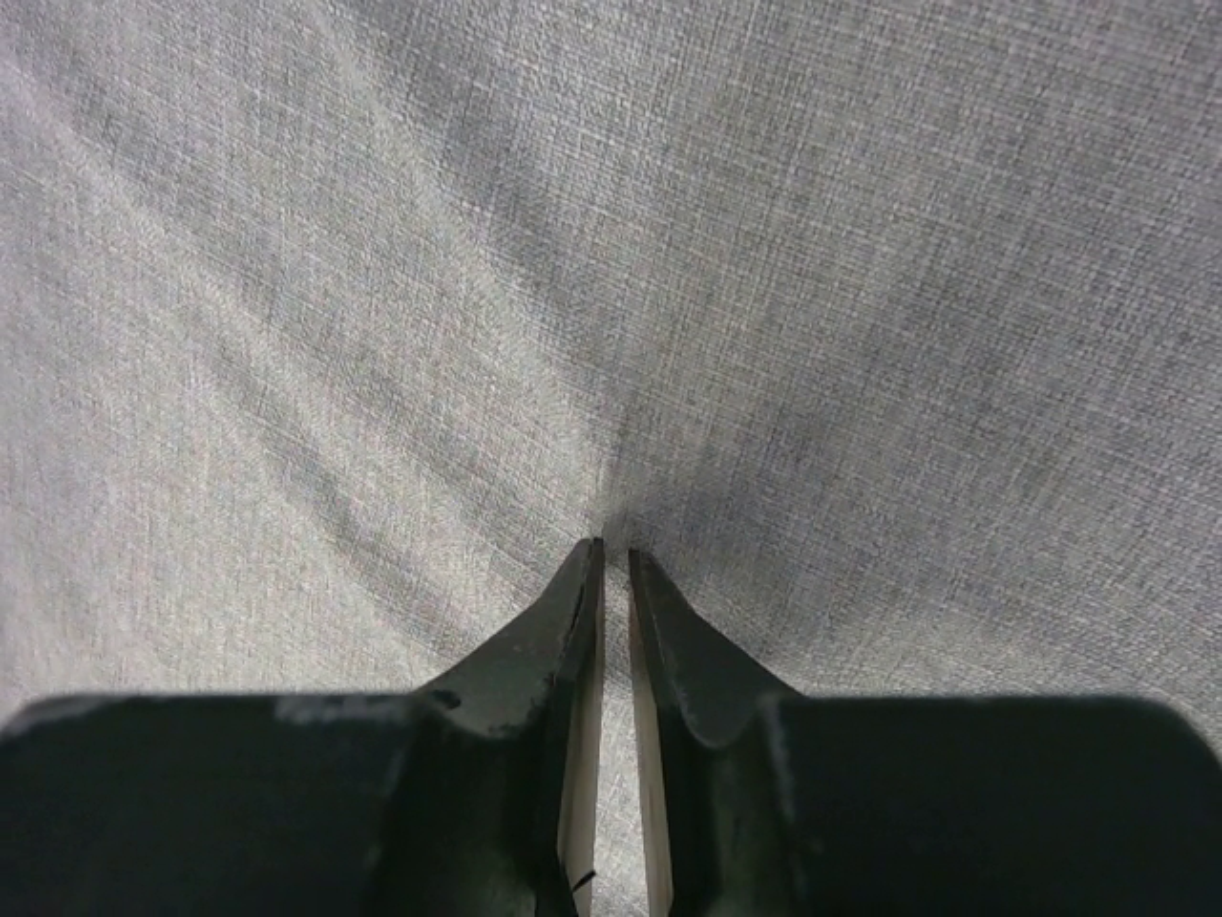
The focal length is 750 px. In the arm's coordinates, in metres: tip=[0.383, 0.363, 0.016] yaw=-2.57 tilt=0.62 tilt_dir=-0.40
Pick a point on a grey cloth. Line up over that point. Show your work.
Grey cloth: at (821, 300)
Where the gripper would land: (613, 559)
Gap right in the image ~ 0.037 m
Gap up in the image ~ 0.054 m
Image right, in the arm's axes = (cos(yaw), sin(yaw)) = (cos(-2.57), sin(-2.57)) = (-0.841, -0.541)
Image up, in the arm's axes = (-sin(yaw), cos(yaw)) = (0.541, -0.841)
Move = gap right * image right + gap up * image up = 0.037 * (-0.841, -0.541) + 0.054 * (0.541, -0.841) = (-0.002, -0.065) m
New position = tip + move = (0.383, 0.363) + (-0.002, -0.065) = (0.381, 0.298) m
Length of the move = sqrt((-0.002)**2 + (-0.065)**2) = 0.065 m
Lined up before the move (within 0.02 m)? 0.065 >= 0.02, so no
